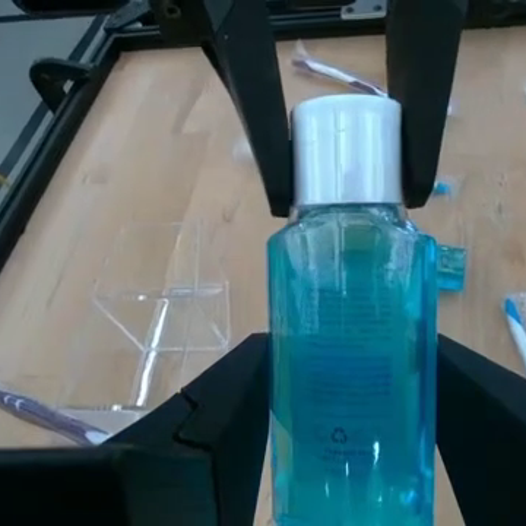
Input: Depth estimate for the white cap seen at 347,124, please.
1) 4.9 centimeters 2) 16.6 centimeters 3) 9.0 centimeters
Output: 3
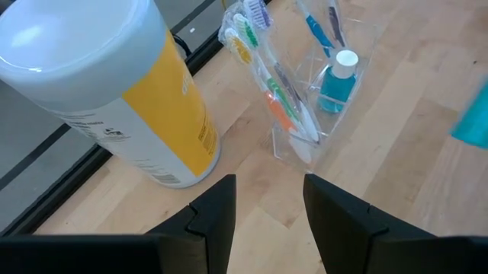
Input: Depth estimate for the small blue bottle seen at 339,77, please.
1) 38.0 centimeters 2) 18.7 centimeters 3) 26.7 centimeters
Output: 3
